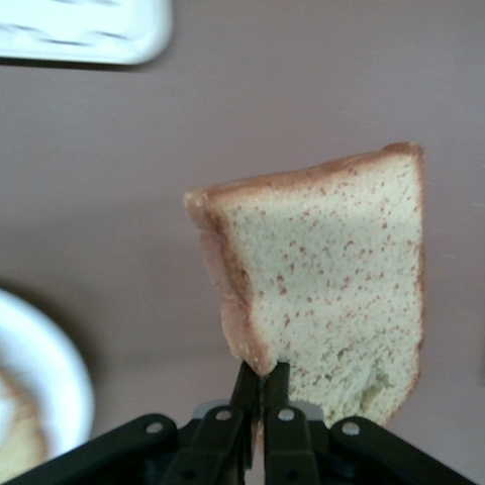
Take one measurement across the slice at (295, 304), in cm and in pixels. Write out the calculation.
True size ≈ 9.2 cm
Endpoints: (222, 321), (422, 276)
Size in pixels = √((422 - 222)² + (321 - 276)²) = 205 px
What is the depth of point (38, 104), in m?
0.296
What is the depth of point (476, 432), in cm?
49.2
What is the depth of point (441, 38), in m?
0.367
